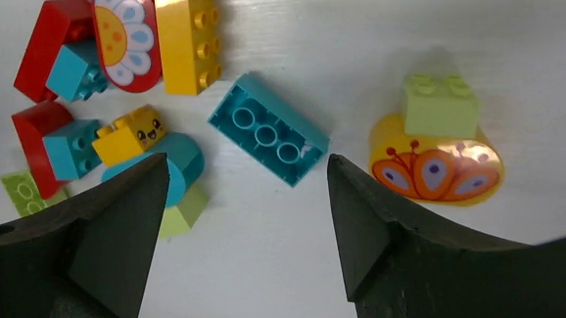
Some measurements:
(1) If the photo were cut along a vertical line running between the long yellow brick @ [186, 31] and the lime brick @ [439, 104], which piece would hold the long yellow brick @ [186, 31], the right or left one?
A: left
B: right
Solution: A: left
(2) Suppose a light puff of air blows the cyan brick @ [266, 134] slightly toward the camera's right. Do the cyan brick @ [266, 134] and the lime brick @ [439, 104] end up further apart or closer together?
A: further apart
B: closer together
Solution: B: closer together
(3) Would the horizontal pixel coordinate of the centre be larger than that of the long yellow brick @ [186, 31]?
A: no
B: yes
Solution: B: yes
(4) Suppose you tipped the photo onto its side so its top edge faced right. Which of the long yellow brick @ [186, 31] or the cyan brick @ [266, 134] would sit nearer the right edge?
A: the cyan brick
B: the long yellow brick
Solution: B: the long yellow brick
